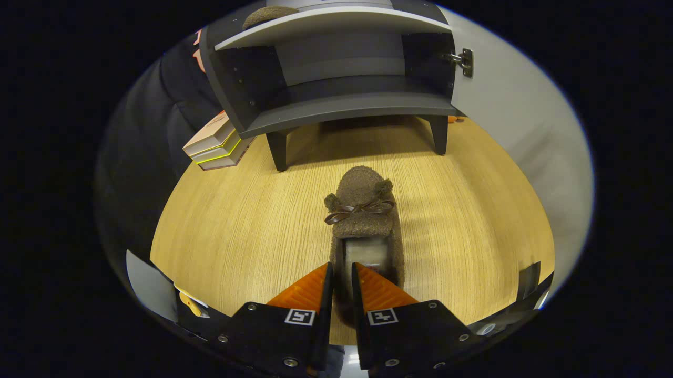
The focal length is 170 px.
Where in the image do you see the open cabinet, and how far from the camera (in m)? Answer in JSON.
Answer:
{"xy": [336, 107], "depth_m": 0.178}

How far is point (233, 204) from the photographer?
0.256 meters

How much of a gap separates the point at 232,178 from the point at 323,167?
0.201 m

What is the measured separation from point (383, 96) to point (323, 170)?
0.157 m

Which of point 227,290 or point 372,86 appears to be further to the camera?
point 372,86

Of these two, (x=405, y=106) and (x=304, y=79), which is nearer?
(x=405, y=106)

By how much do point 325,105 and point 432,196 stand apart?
0.194 metres

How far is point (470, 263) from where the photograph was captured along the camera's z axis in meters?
0.141

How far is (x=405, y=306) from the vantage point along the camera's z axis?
6.7 centimetres

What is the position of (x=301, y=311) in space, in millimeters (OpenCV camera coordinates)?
(-20, 68, 68)

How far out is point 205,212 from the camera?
10.15 inches

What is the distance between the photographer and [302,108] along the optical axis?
194 mm

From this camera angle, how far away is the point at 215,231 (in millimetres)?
224

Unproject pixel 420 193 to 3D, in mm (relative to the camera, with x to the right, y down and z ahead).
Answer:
(106, -4, 213)

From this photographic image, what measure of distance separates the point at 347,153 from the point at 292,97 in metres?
0.150

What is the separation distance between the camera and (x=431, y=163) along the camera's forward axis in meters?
0.245

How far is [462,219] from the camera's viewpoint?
0.581ft
